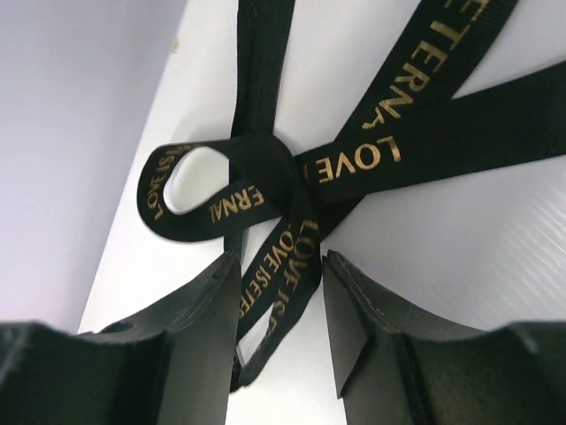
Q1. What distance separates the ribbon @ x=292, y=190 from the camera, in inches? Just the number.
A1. 6.5

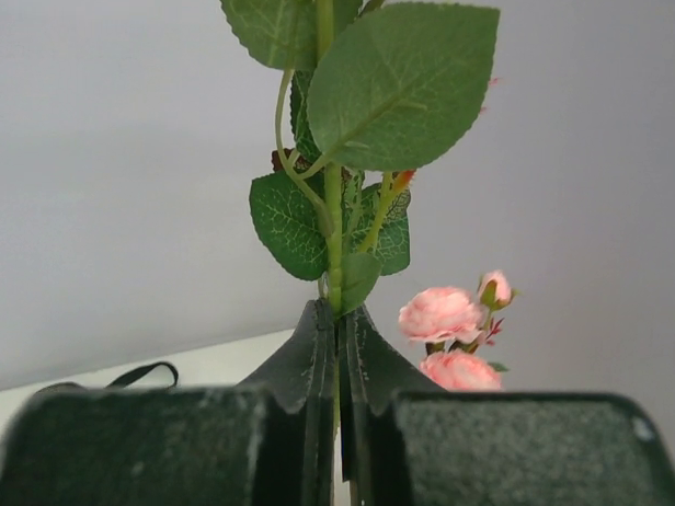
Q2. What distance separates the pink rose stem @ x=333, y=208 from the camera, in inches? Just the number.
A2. 4.4

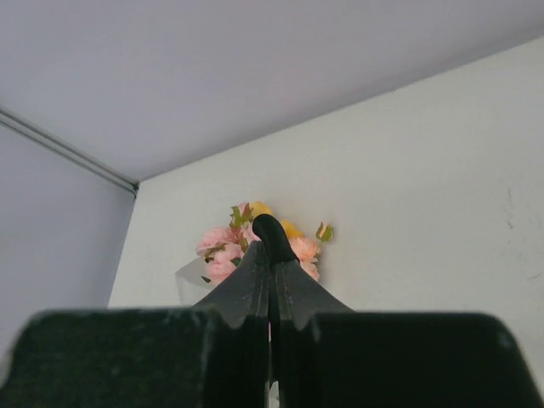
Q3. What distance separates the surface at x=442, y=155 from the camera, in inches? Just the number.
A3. 20.6

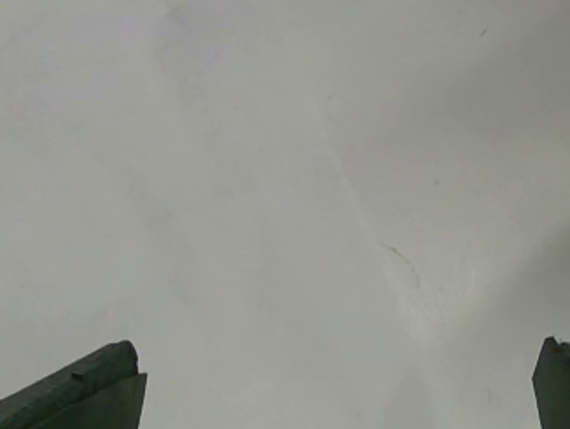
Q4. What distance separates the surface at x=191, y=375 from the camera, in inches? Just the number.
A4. 16.4

